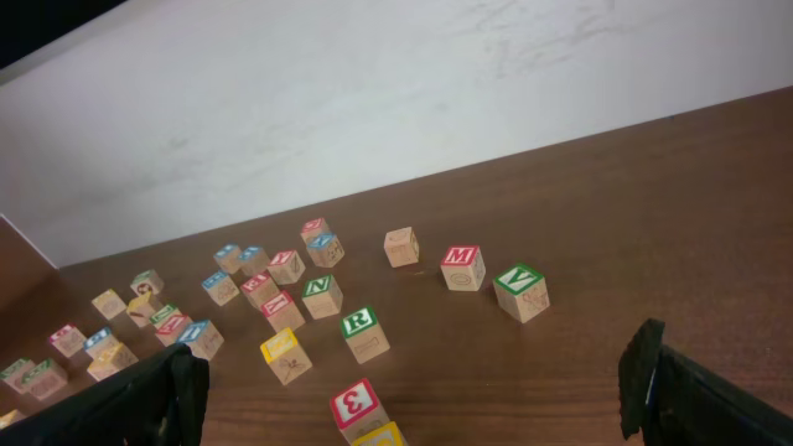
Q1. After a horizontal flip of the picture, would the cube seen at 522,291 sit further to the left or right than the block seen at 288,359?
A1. left

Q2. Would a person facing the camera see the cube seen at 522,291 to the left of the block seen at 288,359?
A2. yes

